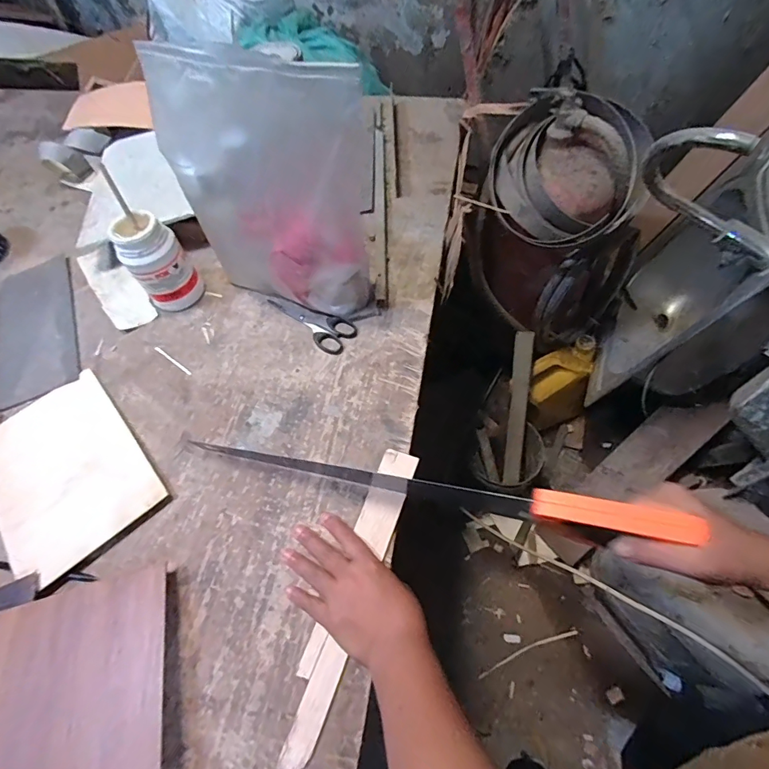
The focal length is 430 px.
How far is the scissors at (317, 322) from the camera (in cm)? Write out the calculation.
Edges: (267, 301), (358, 332)
Physical size parallel to the image plane ~ 14.2 cm
Size in pixels = sqrt((358 - 267)**2 + (332 - 301)**2) = 96 px
Depth = focal length * physical size / size in pixels = 430 * 14.2 / 96 = 63.6 cm
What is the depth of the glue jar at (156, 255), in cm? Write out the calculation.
Edges: (122, 216), (192, 305)
Physical size parallel to the image plane ~ 16.5 cm
Size in pixels = sqrt((192 - 122)**2 + (305 - 216)**2) = 113 px
Depth = focal length * physical size / size in pixels = 430 * 16.5 / 113 = 62.8 cm
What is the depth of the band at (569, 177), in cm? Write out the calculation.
Edges: (485, 182), (641, 182)
Physical size parallel to the image plane ~ 29.7 cm
Size in pixels = 641 - 485 = 156 px
Depth = focal length * physical size / size in pixels = 430 * 29.7 / 156 = 81.9 cm
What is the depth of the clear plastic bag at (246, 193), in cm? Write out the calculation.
Edges: (253, 51), (253, 291)
Physical size parallel to the image plane ~ 30.0 cm
Size in pixels = 291 - 51 = 240 px
Depth = focal length * physical size / size in pixels = 430 * 30.0 / 240 = 53.8 cm
